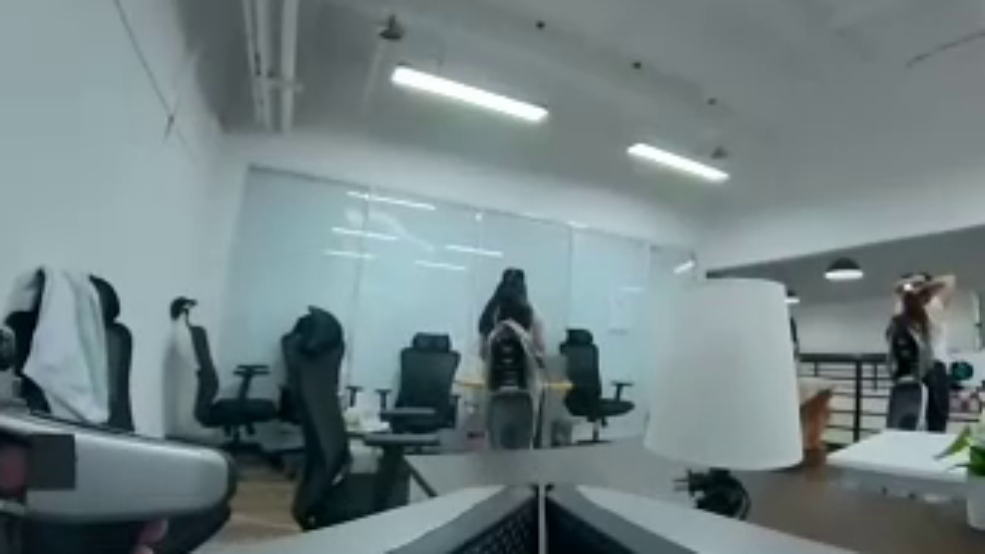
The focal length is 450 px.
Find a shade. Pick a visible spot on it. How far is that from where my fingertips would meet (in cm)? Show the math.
Where the fingertips would meet: at (529, 469), depth ≈ 10.7 cm
Shade: at (723, 408), depth ≈ 37.7 cm
Forward = object depth - fingertip depth = 37.7 - 10.7 = 27.0 cm
Right of the fingertips ≈ 15.4 cm
Down from the fingertips ≈ 8.2 cm
Straight-line distance = √(forward² + right² + down²) = √(27.0² + 15.4² + 8.2²) = 32.1 cm
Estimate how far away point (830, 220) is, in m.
4.542
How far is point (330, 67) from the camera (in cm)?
377.3
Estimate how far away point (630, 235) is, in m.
5.267
